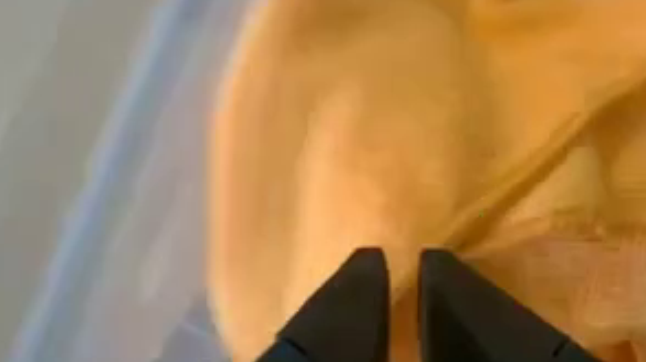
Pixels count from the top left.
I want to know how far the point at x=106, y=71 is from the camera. 324 mm or so.
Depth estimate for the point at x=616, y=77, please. Somewhere near 177 mm.
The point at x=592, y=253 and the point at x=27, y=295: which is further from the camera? The point at x=27, y=295, it's more distant.
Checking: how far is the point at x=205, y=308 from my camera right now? The depth is 302 mm.
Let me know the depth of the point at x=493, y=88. Estimated at 182 mm.
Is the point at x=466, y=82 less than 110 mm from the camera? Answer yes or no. No.
